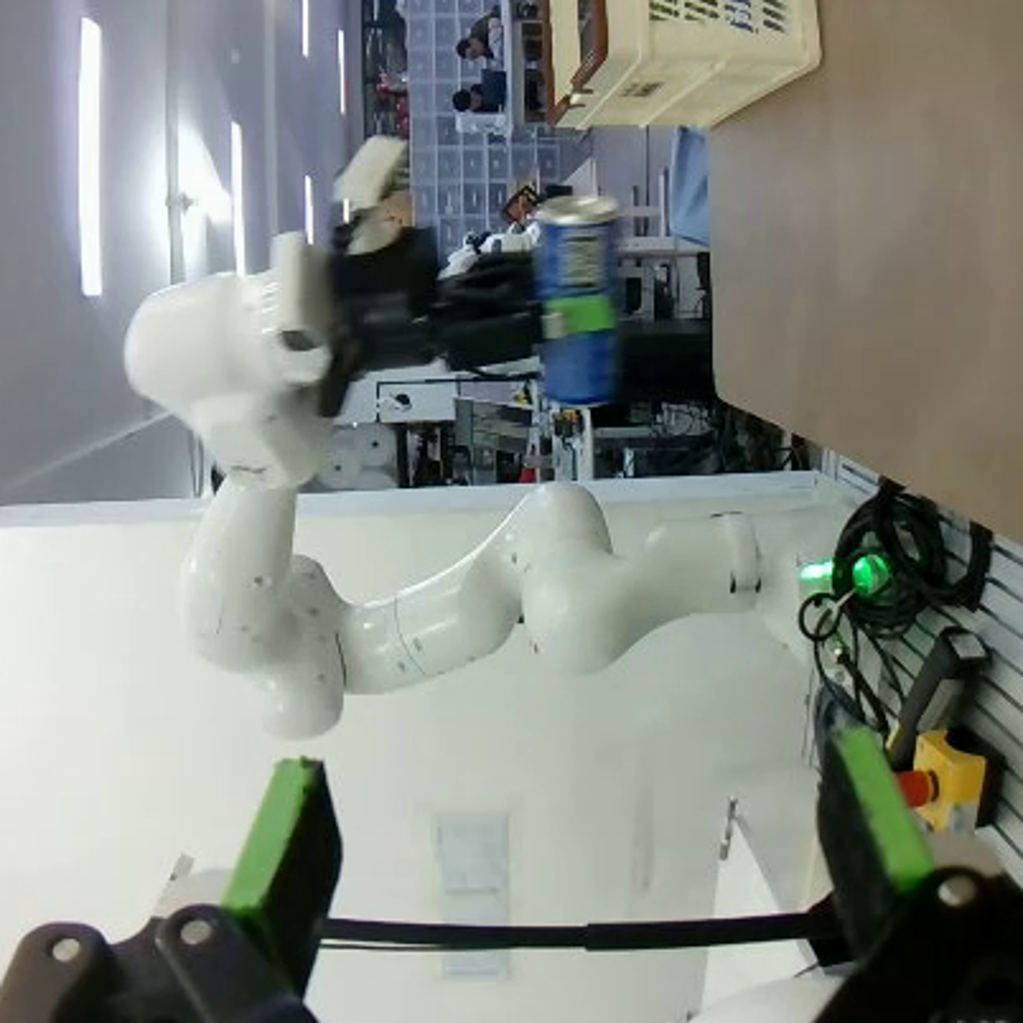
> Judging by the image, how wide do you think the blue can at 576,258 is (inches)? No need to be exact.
2 inches.
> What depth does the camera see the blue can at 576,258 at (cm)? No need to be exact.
56 centimeters.
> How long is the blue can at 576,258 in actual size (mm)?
136 millimeters.
